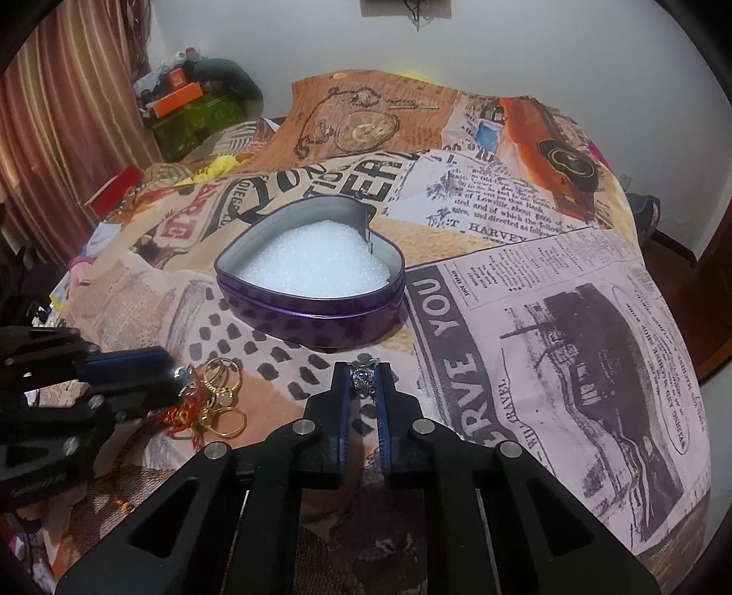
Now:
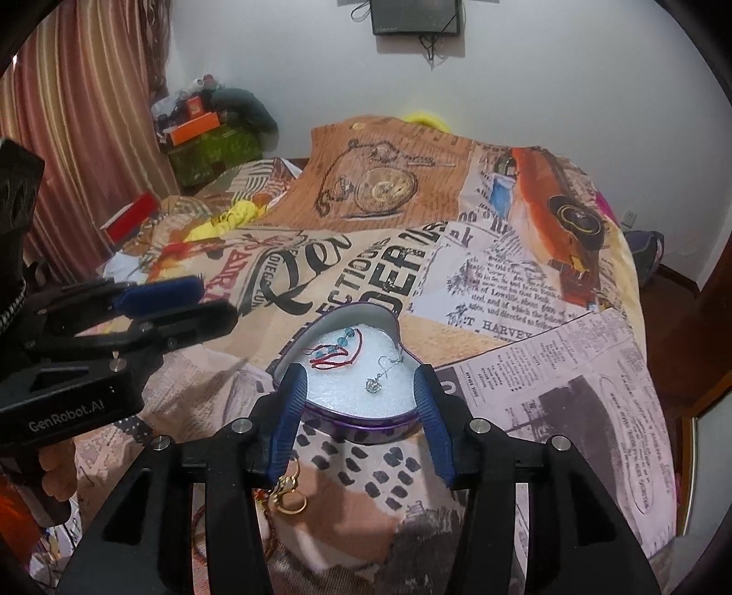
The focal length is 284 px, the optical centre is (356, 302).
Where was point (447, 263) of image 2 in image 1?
[426, 173]
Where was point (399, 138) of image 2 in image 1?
[381, 85]
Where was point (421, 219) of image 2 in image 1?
[403, 151]
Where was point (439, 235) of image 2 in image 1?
[420, 156]
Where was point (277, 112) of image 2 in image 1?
[261, 79]
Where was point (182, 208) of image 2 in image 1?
[165, 173]
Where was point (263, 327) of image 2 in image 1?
[222, 239]
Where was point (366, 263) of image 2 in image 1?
[337, 175]
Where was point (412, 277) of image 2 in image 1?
[388, 185]
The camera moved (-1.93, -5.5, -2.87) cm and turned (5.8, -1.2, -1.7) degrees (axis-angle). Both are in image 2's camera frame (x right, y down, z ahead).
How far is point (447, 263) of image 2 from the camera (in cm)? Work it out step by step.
In image 1: (426, 173)
Lens distortion: too large to triangulate
Depth ≈ 28.4 cm
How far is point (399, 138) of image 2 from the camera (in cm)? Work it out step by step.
In image 1: (381, 85)
Lens distortion: too large to triangulate
Depth ≈ 58.4 cm
